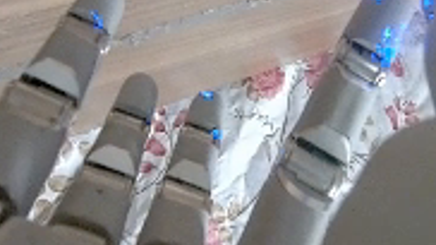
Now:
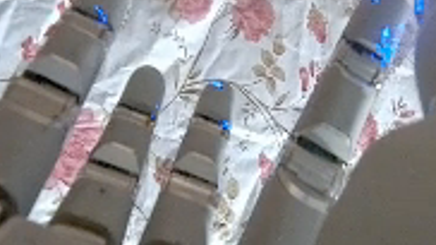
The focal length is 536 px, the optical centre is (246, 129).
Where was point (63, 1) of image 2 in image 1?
hidden
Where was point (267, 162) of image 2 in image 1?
hidden
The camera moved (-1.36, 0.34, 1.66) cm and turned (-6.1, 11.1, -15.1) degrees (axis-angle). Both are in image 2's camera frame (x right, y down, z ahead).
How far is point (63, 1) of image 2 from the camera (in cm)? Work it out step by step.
Same point in image 1: hidden, so can't triangulate
Estimated depth ~ 56.1 cm
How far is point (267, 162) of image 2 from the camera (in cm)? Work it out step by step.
Same point in image 1: hidden, so can't triangulate
Estimated depth ~ 66.7 cm
